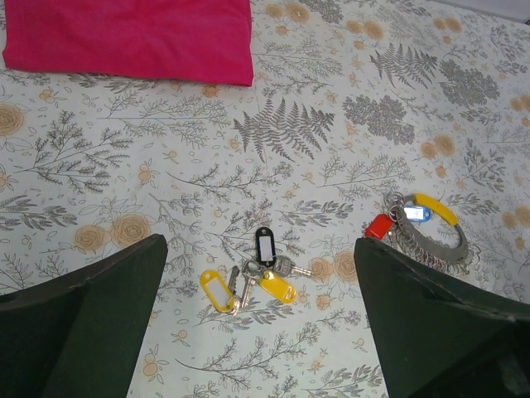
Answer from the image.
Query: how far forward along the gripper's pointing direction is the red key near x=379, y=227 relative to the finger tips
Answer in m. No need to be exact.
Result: 0.17 metres
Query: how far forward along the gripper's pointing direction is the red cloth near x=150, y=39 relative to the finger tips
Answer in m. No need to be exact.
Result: 0.33 metres
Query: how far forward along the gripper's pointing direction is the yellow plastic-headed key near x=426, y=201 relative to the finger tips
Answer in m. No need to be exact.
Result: 0.22 metres
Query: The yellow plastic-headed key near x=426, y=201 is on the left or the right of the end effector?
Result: Right
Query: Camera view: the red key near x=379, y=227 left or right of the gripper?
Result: Right
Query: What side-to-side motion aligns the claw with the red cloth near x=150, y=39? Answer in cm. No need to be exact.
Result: 14 centimetres left
